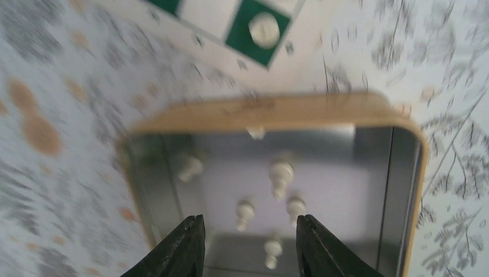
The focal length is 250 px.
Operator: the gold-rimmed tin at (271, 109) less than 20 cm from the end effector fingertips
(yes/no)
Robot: Yes.
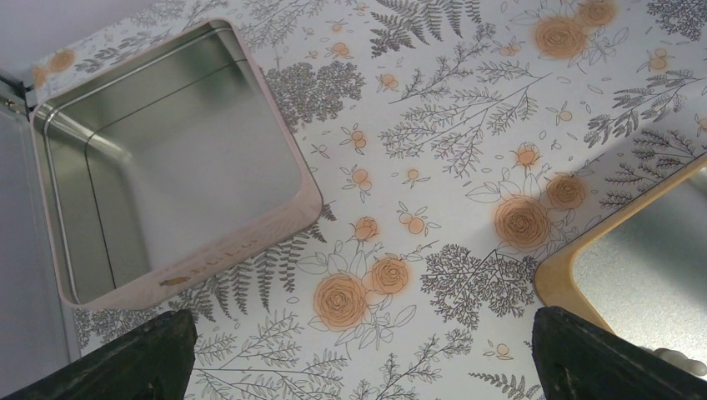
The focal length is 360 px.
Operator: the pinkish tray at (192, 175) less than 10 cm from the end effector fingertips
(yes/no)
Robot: No.
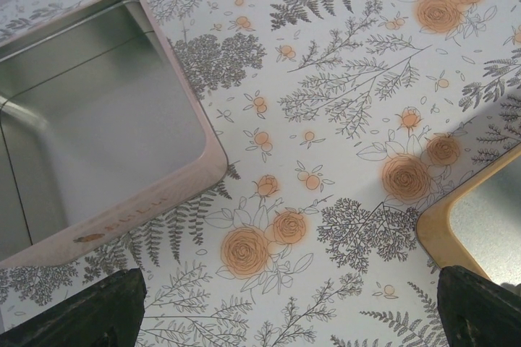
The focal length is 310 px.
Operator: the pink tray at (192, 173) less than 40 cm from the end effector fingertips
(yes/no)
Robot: Yes.
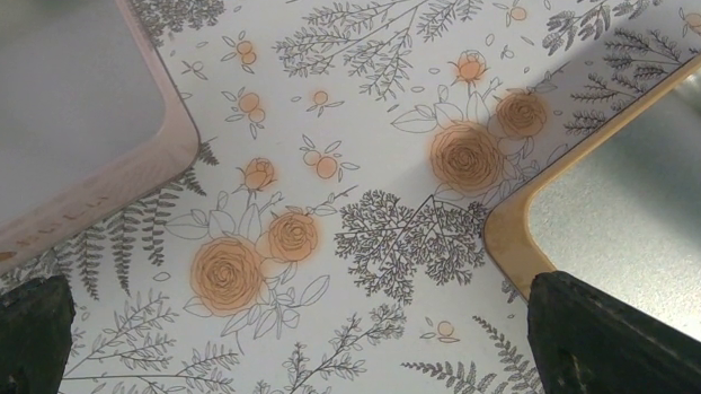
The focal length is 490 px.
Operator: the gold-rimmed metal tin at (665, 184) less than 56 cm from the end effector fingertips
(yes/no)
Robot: Yes.
